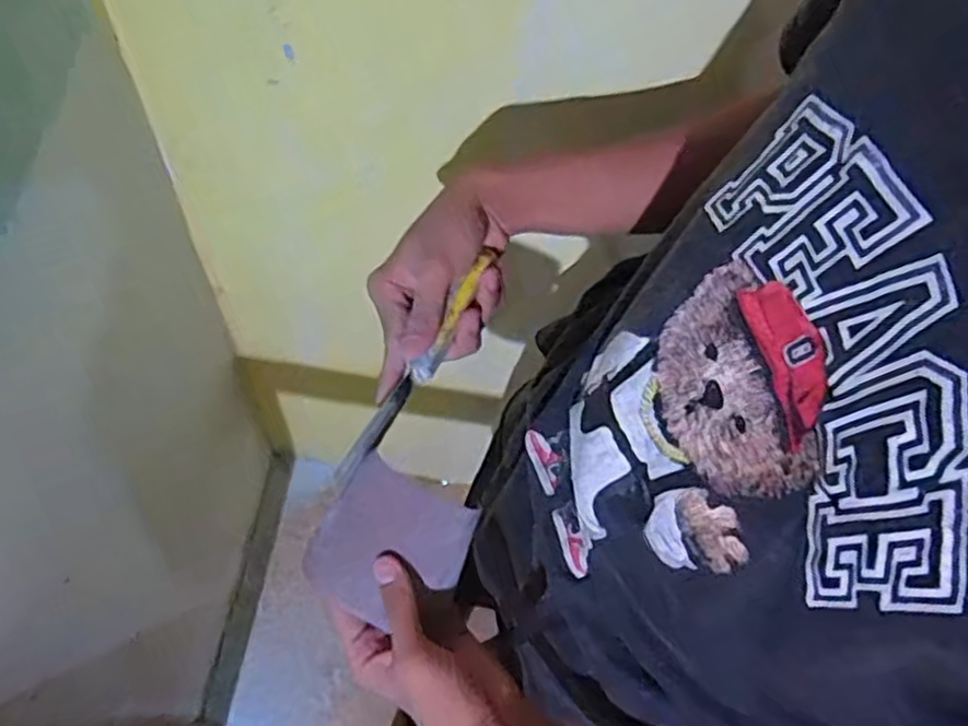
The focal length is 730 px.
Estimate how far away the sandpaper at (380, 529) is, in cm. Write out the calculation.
Edges: (432, 483), (363, 623)
Physical size parallel to the image plane ≈ 9.8 cm
Size in pixels = √((432 − 363)² + (623 − 483)²) = 156 px
Distance from the camera = focal length × physical size ÷ size in pixels = 730 × 9.8 ÷ 156 = 45.9 cm
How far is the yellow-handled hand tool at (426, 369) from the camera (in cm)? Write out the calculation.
Edges: (496, 252), (342, 487)
Physical size parallel to the image plane ≈ 18.1 cm
Size in pixels = √((496 − 342)² + (487 − 252)²) = 281 px
Distance from the camera = focal length × physical size ÷ size in pixels = 730 × 18.1 ÷ 281 = 47.0 cm
